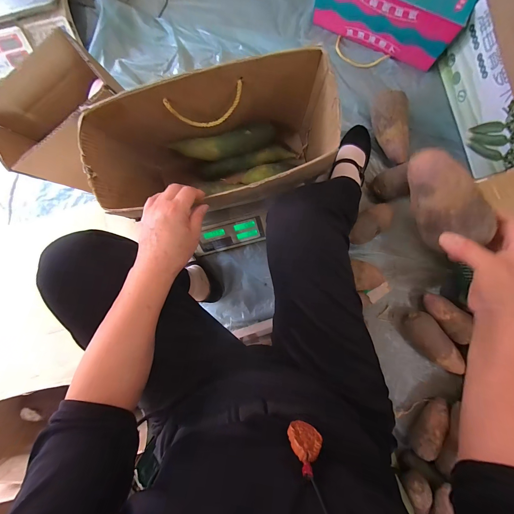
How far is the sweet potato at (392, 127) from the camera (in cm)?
64.6
